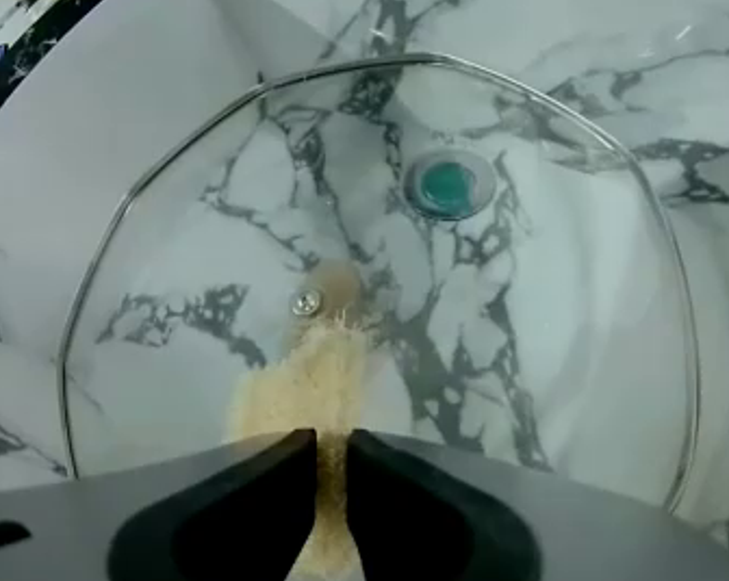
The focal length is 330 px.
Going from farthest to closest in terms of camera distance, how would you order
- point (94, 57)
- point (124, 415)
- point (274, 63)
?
point (274, 63)
point (124, 415)
point (94, 57)

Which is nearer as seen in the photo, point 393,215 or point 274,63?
point 393,215

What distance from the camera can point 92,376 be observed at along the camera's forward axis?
0.219 meters

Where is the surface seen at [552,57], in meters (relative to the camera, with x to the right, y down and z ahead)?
(0.095, -0.112, 0.129)

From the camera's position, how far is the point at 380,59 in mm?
184

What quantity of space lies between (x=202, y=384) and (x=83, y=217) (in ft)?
0.505

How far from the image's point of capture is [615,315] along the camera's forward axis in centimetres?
15.0

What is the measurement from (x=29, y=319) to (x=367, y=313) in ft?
0.833

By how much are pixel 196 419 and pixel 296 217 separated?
0.152 metres

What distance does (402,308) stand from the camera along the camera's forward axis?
181 mm

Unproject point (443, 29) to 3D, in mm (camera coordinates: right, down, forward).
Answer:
(46, -139, 145)

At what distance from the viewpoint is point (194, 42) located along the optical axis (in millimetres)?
194

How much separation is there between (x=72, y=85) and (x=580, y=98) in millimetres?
306

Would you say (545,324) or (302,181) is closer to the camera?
(545,324)

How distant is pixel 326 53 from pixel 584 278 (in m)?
0.222

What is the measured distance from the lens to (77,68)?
139 millimetres

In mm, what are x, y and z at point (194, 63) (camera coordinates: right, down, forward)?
(-132, -180, 204)

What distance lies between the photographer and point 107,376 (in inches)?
8.45

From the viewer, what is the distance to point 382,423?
161 mm

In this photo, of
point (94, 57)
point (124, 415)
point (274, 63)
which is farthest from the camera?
point (274, 63)

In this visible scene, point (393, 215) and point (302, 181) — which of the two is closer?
point (393, 215)

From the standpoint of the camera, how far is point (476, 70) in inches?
6.24

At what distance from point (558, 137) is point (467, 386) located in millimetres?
152
